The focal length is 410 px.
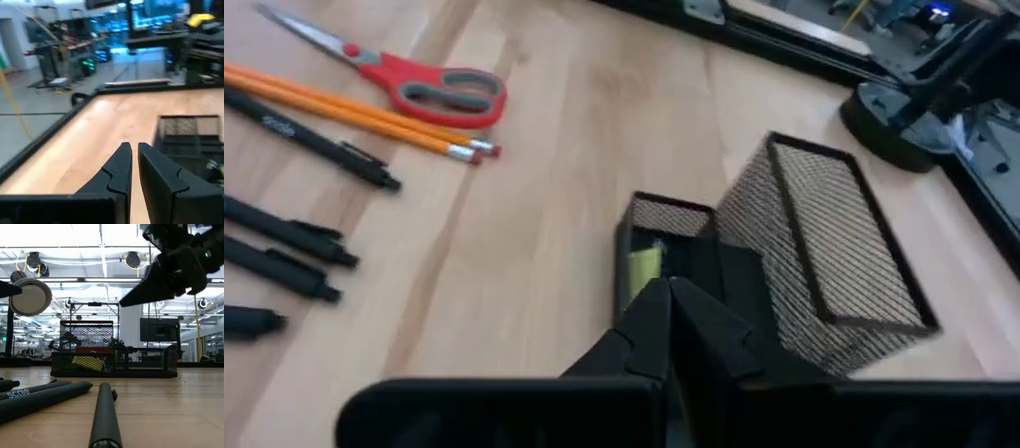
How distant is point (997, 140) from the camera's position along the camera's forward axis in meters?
2.584

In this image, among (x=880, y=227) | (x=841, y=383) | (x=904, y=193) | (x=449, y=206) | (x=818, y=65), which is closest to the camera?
(x=841, y=383)

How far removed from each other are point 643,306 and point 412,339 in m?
0.149

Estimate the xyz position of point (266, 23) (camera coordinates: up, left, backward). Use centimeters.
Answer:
(13.6, 24.1, -27.8)

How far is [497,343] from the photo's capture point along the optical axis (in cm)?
20.0

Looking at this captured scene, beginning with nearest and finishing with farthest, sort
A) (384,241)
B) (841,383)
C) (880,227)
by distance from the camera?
(841,383) < (880,227) < (384,241)

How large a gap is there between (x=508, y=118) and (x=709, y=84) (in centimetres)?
21.8

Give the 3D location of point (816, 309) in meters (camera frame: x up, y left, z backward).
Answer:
(-0.031, -0.072, -0.150)

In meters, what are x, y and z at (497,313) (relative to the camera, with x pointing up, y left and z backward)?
(-0.046, 0.063, -0.208)

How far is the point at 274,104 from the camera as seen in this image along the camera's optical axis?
9.52 inches

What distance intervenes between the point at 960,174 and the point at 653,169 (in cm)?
37.8

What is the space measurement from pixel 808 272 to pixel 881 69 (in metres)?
0.535

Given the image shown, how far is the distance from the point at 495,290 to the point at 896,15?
13.409 ft

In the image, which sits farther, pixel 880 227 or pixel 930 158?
pixel 930 158

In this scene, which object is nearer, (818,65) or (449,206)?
(449,206)

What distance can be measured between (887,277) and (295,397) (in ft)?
0.818

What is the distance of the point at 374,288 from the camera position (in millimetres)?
197

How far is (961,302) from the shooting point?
33.1 cm

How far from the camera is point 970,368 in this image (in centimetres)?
28.9

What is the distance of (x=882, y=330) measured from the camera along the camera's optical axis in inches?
5.97

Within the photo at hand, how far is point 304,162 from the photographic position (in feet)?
0.739

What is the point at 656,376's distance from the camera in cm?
5.8

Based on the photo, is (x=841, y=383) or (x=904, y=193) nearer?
(x=841, y=383)
